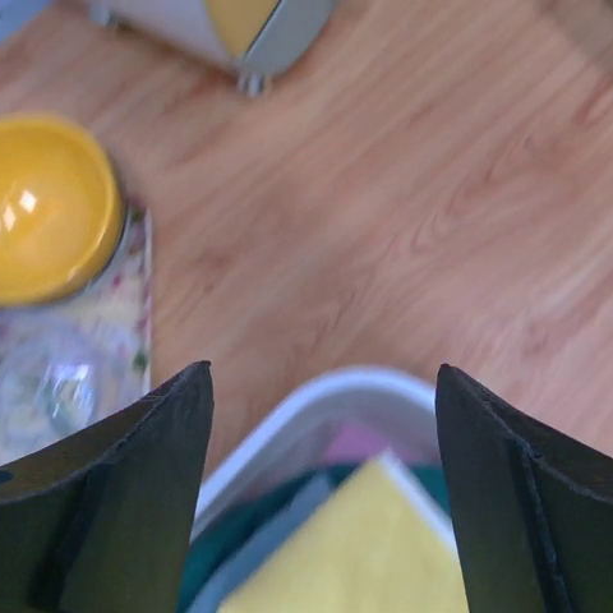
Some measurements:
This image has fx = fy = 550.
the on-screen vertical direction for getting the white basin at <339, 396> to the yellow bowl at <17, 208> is up
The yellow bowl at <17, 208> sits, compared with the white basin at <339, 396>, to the left in the photo.
